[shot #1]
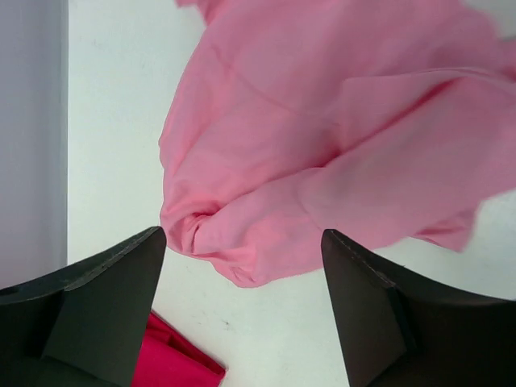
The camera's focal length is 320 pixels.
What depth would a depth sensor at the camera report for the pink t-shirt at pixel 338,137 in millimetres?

273

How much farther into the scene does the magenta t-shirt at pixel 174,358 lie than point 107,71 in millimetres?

64

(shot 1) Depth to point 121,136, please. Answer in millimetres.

368

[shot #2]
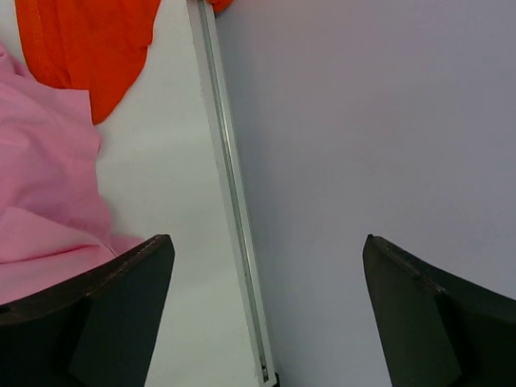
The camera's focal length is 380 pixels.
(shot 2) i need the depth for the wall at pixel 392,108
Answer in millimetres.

307

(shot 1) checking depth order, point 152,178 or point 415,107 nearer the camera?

point 415,107

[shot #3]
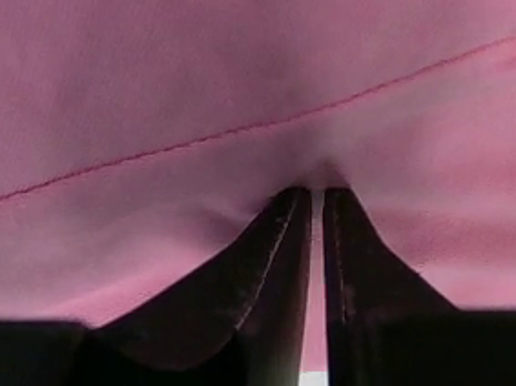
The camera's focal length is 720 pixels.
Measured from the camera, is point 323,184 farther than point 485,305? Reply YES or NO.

YES

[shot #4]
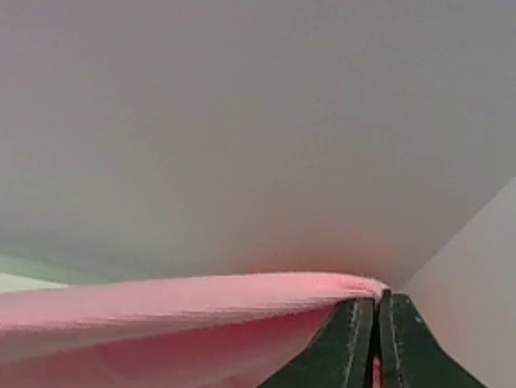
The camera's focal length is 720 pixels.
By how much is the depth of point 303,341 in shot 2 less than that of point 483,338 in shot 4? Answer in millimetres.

186

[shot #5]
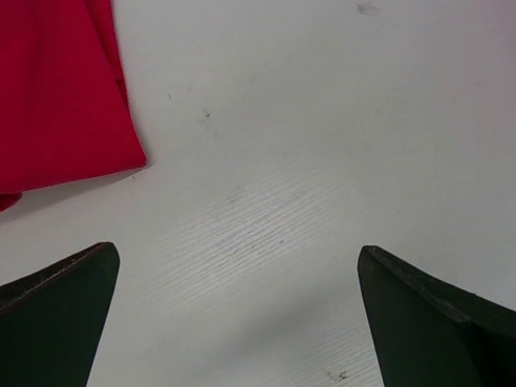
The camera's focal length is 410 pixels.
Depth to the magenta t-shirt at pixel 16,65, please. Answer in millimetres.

343

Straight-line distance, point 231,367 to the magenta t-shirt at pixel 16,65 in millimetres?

321

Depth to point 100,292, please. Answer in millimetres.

136

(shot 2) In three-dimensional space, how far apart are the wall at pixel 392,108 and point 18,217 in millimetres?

303

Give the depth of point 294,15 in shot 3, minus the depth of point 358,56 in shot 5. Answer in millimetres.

-295

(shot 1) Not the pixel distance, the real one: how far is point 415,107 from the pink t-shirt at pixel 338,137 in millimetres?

63

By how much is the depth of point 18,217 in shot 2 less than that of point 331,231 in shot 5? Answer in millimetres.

103

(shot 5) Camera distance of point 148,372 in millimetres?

366

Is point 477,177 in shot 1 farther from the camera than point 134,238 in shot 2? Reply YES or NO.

NO

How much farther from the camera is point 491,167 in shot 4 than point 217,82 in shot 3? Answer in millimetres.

537

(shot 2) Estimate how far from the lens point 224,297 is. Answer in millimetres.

432

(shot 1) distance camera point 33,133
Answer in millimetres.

399

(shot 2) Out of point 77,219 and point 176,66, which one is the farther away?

point 176,66

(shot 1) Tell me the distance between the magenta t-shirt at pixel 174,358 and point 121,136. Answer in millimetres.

291

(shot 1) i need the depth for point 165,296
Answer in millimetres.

425

